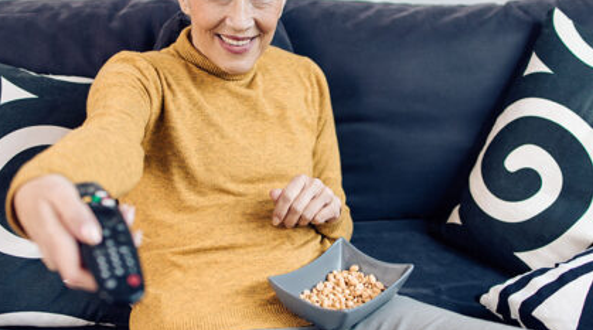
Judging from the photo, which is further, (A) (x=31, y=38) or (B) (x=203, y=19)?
(A) (x=31, y=38)

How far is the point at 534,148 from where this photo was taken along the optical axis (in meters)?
1.38

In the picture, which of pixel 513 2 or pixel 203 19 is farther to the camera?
pixel 513 2

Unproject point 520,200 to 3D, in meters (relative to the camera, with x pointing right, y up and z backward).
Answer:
(0.52, -0.08, -1.37)

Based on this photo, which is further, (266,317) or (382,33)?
(382,33)

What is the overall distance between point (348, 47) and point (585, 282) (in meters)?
0.78

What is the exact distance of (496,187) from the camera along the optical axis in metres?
1.41

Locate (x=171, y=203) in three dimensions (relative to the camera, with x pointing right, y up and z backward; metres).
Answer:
(-0.22, -0.07, -1.07)

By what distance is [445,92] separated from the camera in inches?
59.8

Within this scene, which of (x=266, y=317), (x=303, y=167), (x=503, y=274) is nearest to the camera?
(x=266, y=317)

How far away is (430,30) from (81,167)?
1124mm

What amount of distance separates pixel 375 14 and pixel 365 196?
0.49 m

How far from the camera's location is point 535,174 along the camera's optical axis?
1.36 m

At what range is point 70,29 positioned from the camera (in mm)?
1434

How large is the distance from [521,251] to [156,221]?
83 cm

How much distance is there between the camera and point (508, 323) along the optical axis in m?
1.20

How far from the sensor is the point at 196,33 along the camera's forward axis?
1.11 m

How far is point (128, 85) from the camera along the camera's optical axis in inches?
38.5

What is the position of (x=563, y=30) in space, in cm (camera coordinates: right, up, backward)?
(66, 33, -144)

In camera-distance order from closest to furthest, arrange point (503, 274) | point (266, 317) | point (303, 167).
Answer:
1. point (266, 317)
2. point (303, 167)
3. point (503, 274)

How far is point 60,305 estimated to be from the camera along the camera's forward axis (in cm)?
120

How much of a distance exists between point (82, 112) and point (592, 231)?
1.14m

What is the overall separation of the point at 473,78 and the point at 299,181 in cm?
70
